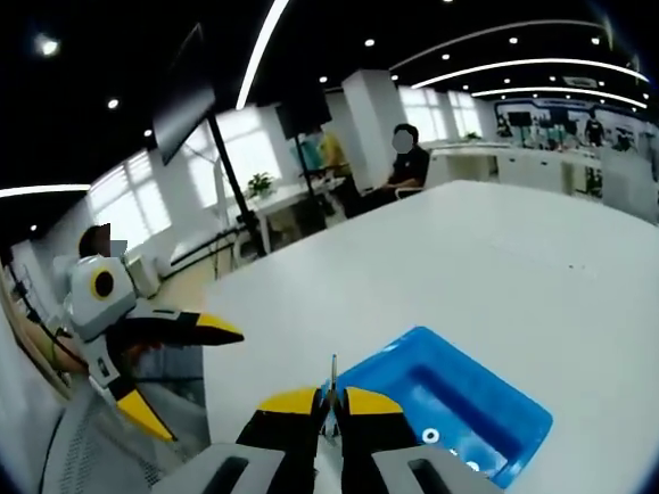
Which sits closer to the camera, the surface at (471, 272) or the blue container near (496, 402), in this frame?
The blue container near (496, 402)
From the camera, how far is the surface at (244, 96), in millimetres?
3038 millimetres
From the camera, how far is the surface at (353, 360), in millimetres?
269 millimetres
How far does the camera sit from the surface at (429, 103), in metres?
4.311 metres
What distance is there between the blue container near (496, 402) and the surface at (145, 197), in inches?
176.5 inches
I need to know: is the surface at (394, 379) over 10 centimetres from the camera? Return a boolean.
True
